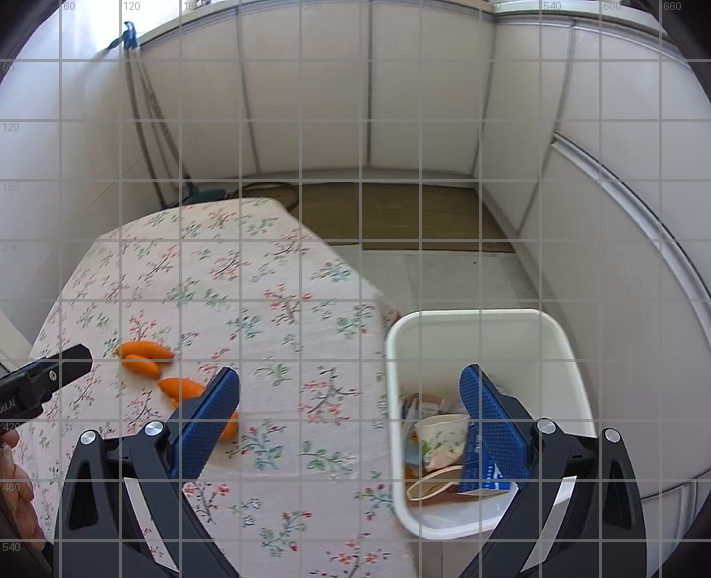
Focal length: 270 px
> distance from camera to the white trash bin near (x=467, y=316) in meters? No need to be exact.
about 0.28 metres
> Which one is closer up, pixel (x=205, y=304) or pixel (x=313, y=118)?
pixel (x=205, y=304)
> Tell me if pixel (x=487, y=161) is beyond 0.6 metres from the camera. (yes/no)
yes
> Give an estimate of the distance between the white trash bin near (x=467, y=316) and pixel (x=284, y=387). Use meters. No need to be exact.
about 0.20 metres
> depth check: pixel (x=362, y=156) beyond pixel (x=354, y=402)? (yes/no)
yes
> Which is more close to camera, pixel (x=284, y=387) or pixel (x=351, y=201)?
pixel (x=284, y=387)
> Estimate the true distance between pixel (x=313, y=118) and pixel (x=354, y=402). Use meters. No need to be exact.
about 0.86 metres
